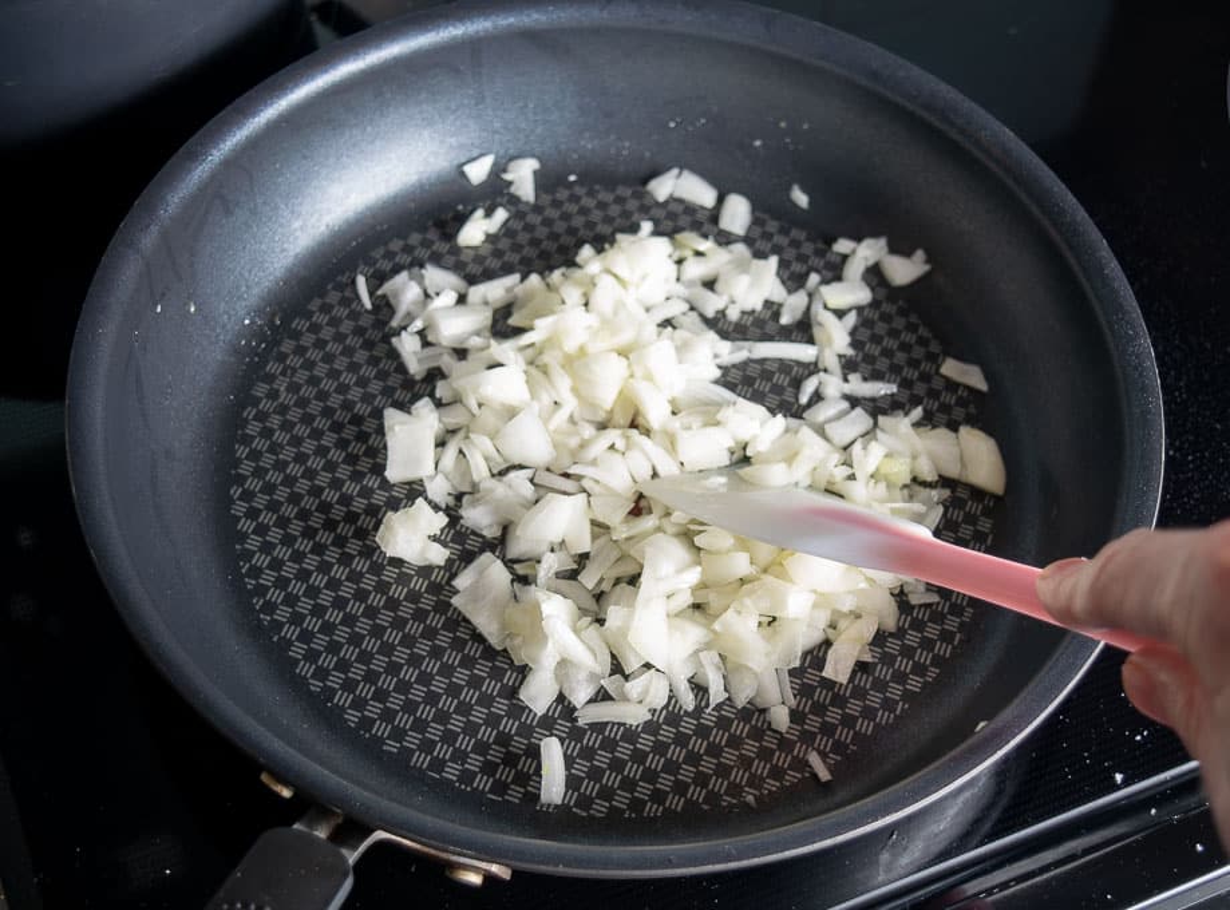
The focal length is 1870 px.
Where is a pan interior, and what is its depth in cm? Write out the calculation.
Pixel: (311, 382)
Edge pixels: (78, 430), (1146, 398)
Size in pixels = √((1146 − 78)² + (430 − 398)²) = 1068 px
Real size ≈ 28.8 cm
Depth = focal length × real size / size in pixels = 1870 × 28.8 / 1068 = 50.4 cm
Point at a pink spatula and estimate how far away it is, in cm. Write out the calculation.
Pixel: (857, 538)
Edge pixels: (648, 482), (1142, 639)
Size in pixels = √((1142 − 648)² + (639 − 482)²) = 518 px
Real size ≈ 11.9 cm
Depth = focal length × real size / size in pixels = 1870 × 11.9 / 518 = 43.0 cm
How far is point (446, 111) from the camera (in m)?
0.560
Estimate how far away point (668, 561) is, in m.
0.474
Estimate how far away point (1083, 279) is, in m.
0.495
